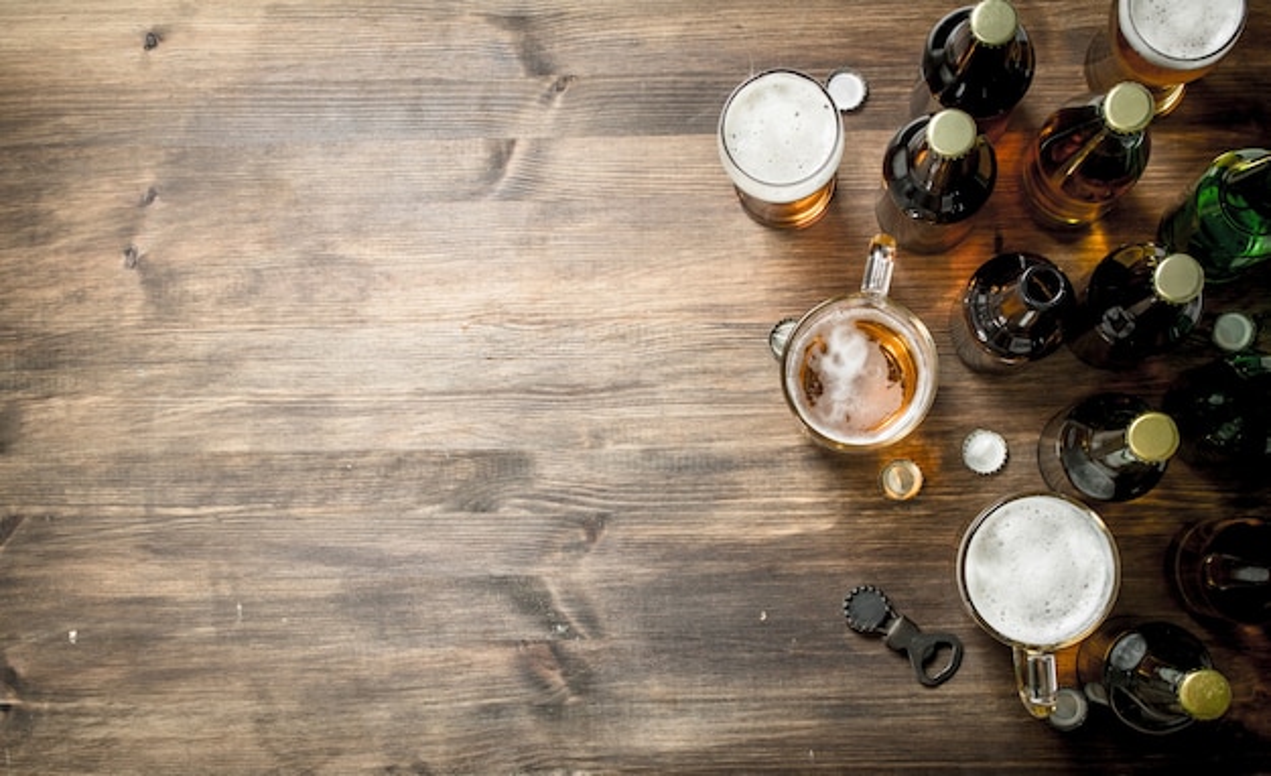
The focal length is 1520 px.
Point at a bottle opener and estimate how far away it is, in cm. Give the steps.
Position in the image: (902, 634)
Edge pixels: (847, 596), (955, 671)
Apparent size = √((955 - 847)² + (671 - 596)²) = 131 px
True size ≈ 7.7 cm
Distance from the camera = focal length × true size / apparent size = 1520 × 7.7 / 131 = 89.3 cm
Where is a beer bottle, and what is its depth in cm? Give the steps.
Position in the image: (1089, 157)
Edge pixels: (1036, 218), (1146, 88)
Apparent size = √((1146 - 1036)² + (218 - 88)²) = 170 px
True size ≈ 9.7 cm
Distance from the camera = focal length × true size / apparent size = 1520 × 9.7 / 170 = 86.7 cm
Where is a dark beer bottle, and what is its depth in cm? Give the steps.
Position in the image: (1152, 675)
Edge pixels: (1079, 649), (1229, 703)
Apparent size = √((1229 - 1079)² + (703 - 649)²) = 159 px
True size ≈ 9.0 cm
Distance from the camera = focal length × true size / apparent size = 1520 × 9.0 / 159 = 86.0 cm
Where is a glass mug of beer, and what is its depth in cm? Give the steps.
Position in the image: (1038, 584)
Edge pixels: (1038, 494), (1038, 716)
Apparent size = 716 - 494 = 222 px
True size ≈ 12.5 cm
Distance from the camera = focal length × true size / apparent size = 1520 × 12.5 / 222 = 85.6 cm
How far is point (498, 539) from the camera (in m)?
0.924
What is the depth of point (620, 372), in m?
0.925
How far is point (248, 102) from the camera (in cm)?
95.7
